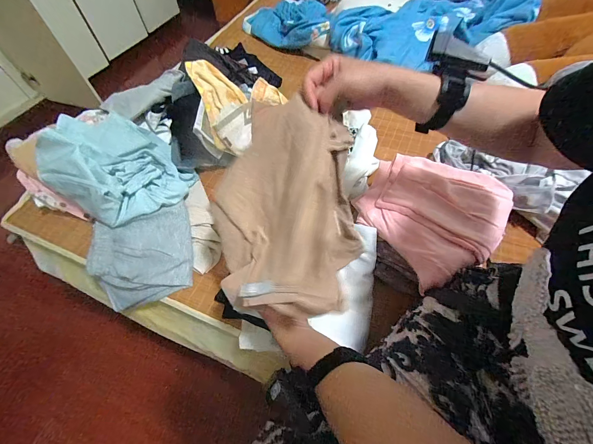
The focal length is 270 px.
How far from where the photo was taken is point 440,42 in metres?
0.830

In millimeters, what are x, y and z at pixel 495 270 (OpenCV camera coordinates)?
(289, 70, 398)

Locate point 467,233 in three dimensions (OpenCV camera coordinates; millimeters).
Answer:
(293, 19, 470)

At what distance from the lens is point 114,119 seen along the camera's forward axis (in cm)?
62.5

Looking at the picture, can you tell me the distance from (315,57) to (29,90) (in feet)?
5.159

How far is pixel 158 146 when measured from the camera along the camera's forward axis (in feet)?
2.151

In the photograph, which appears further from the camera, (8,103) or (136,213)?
(8,103)

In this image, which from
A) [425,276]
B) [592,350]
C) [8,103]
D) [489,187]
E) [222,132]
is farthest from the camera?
[8,103]

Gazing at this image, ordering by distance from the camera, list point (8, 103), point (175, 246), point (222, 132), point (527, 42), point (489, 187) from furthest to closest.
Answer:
1. point (8, 103)
2. point (527, 42)
3. point (222, 132)
4. point (175, 246)
5. point (489, 187)

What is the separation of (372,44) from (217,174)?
60.7 centimetres

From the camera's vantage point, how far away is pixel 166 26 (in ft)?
6.515

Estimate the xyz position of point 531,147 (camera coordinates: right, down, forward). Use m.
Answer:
(0.300, -0.095, 0.352)

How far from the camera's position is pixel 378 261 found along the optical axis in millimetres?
550

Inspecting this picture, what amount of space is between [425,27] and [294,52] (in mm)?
449

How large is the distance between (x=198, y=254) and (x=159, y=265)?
0.077m

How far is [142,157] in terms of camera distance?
2.069 feet

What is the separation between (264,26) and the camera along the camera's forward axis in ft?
3.525

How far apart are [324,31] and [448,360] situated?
3.290 feet

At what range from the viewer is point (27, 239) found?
2.203 ft

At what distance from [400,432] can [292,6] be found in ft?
4.439

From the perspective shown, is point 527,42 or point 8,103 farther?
point 8,103

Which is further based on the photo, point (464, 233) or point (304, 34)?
point (304, 34)

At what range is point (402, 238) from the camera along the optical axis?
493 millimetres
